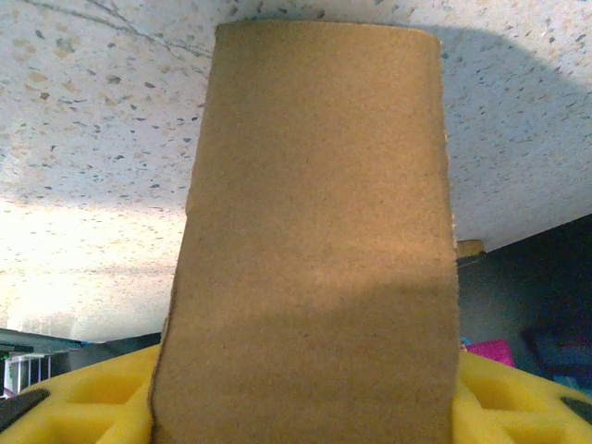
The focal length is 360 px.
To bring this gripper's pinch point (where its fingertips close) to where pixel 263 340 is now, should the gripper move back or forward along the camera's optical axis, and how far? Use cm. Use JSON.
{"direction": "back", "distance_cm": 2.5}

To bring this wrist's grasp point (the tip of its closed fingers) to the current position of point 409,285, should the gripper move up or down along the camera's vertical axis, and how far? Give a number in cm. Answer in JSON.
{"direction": "up", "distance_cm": 2.2}

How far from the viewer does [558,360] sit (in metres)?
0.53

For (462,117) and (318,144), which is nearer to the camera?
(318,144)

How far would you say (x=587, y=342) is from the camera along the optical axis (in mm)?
486

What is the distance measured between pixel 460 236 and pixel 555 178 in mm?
155

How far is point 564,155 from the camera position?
0.751 ft

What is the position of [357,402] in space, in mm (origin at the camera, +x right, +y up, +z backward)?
(11, -33, -66)

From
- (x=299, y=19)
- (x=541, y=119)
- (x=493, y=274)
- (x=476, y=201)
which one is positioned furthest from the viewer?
(x=493, y=274)

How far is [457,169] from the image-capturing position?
0.22m

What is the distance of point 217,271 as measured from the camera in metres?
0.07

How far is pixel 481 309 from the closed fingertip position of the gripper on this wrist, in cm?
66.9

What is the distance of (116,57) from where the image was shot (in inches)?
3.58

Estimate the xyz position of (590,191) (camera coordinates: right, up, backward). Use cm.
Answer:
(28.3, 2.9, -34.2)

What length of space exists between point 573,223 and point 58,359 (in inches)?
39.08

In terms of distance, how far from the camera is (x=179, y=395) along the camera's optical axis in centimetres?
6.5

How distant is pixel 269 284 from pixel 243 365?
1.6 cm

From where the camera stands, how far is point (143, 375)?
0.229 feet

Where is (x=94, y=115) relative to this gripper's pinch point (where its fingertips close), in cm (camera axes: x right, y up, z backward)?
(-6.3, 6.7, -1.6)

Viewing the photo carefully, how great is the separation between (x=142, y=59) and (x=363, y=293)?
0.08m

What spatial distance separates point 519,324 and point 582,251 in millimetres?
169

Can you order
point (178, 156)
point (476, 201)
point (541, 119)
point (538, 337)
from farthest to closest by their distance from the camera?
point (538, 337) > point (476, 201) > point (541, 119) > point (178, 156)

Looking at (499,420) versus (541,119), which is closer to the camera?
(499,420)

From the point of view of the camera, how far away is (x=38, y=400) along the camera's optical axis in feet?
0.20

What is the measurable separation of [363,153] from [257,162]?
0.02 m

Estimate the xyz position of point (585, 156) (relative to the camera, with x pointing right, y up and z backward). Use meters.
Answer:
(0.194, 0.043, -0.239)

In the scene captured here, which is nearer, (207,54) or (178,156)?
(207,54)
